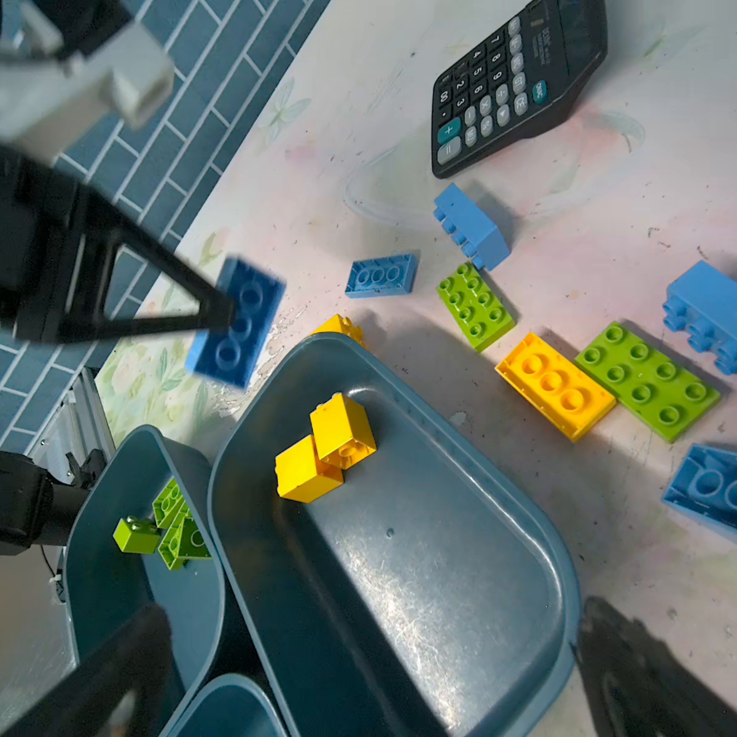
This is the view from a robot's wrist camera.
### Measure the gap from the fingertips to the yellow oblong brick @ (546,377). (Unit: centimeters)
about 20.3 cm

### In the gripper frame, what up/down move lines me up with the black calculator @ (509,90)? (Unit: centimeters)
up: 13.5 cm

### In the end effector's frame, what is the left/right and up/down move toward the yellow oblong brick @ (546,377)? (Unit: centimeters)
right: 11.4 cm and down: 2.3 cm

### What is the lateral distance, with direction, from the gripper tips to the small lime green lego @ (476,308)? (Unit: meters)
right: 0.084 m

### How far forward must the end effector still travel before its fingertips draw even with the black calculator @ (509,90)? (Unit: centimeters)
about 33.2 cm

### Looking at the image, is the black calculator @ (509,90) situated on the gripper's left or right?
right

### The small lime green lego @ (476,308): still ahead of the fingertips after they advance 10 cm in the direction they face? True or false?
true

